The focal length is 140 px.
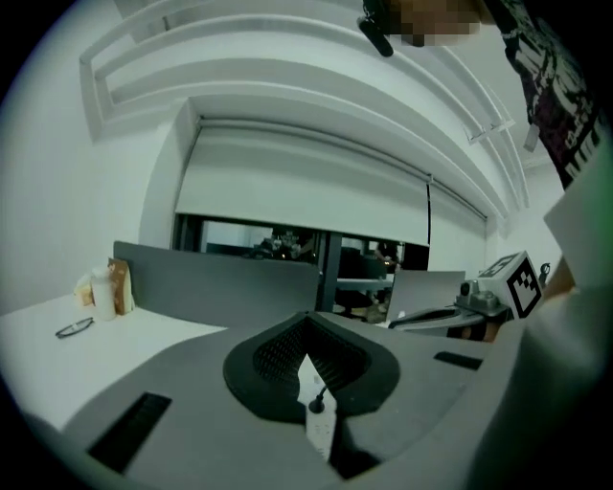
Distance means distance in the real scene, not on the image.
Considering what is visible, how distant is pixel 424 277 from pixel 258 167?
101.2cm

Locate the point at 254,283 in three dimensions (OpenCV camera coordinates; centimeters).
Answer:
(-15.6, 12.3, 42.0)

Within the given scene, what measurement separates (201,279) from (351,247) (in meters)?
0.81

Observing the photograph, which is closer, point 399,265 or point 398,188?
point 398,188

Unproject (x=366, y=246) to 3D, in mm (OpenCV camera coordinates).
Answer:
(409, 19, 924)

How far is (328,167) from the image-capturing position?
30.56 inches

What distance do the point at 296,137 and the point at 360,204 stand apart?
0.55 metres

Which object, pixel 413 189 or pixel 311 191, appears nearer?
pixel 311 191

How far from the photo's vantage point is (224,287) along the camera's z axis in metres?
0.40

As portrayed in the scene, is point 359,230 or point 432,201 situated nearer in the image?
point 359,230

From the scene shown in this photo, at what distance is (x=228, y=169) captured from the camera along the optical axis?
668 millimetres

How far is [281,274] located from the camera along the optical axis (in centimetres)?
43.6

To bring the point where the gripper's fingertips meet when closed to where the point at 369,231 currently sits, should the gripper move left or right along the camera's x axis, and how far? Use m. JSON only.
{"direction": "right", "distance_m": 0.376}

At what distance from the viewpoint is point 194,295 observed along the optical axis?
382 mm

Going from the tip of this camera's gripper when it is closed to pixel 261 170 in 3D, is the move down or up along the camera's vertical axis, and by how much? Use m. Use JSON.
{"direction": "up", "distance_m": 0.441}

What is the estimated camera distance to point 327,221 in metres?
0.77

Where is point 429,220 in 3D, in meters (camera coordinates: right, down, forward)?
(1.009, -0.187, 0.954)

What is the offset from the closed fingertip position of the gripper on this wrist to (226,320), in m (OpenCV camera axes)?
(-0.263, 0.196, 0.294)

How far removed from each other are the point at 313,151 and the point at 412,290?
89.5 centimetres

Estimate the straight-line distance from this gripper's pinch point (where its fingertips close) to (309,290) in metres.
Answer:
0.36

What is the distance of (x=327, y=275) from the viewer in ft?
2.62

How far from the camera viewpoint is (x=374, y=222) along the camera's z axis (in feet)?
2.73

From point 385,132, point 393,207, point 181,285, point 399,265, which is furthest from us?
point 399,265

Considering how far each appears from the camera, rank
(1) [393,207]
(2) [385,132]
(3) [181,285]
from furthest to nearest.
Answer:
(1) [393,207]
(2) [385,132]
(3) [181,285]

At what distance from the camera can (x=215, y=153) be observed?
0.65 metres

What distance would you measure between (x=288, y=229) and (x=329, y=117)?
0.68 meters

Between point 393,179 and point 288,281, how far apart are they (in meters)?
0.98
